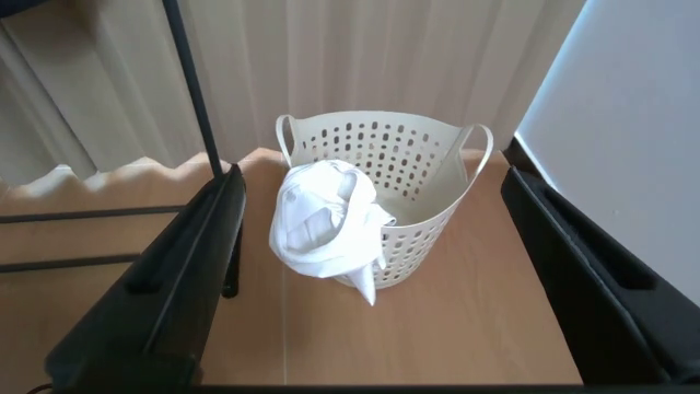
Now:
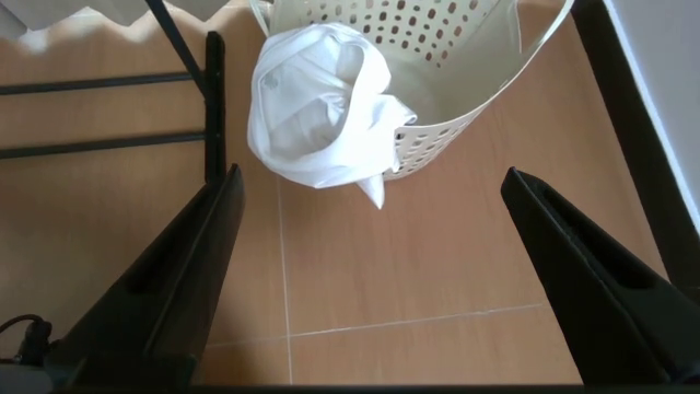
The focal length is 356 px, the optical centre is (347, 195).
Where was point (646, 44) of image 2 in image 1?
[568, 184]
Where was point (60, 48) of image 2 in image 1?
[116, 186]
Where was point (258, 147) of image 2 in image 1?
[278, 244]
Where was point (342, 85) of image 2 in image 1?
[342, 201]
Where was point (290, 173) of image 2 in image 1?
[300, 264]
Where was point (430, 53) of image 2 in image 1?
[406, 190]
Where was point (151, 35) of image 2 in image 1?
[189, 176]
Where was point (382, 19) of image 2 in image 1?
[368, 166]
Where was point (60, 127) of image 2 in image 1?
[103, 243]
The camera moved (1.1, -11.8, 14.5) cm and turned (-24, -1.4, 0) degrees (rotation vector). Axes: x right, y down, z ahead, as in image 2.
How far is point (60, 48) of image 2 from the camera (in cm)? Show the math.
Match in image 1: (116, 186)
Lens distortion: small
Without the rotation = (116, 186) rotated by (24, 1.4, 0) degrees = (105, 27)
Disparity in x = 105 - 60 = 45 px
Pixels from centre = 105 - 347 = -242 px
Depth = (focal length * move right - pixels from centre * move ahead) / disparity = (356 * 1.1 - (-242) * 14.5) / 45 = (391.6 - (-3509)) / 45 = 3900.6 / 45 = 86.7 cm
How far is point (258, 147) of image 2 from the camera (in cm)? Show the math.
Match in image 1: (278, 244)
Lens distortion: small
Without the rotation = (278, 244) rotated by (24, 1.4, 0) degrees = (285, 92)
Disparity in y = 92 - 147 = -55 px
Pixels from centre = 92 - 195 = -103 px
Depth = (focal length * move down - pixels from centre * move ahead) / disparity = (356 * (-11.8) - (-103) * 14.5) / (-55) = (-4200.8 - (-1493.5)) / (-55) = -2707.3 / (-55) = 49.2 cm
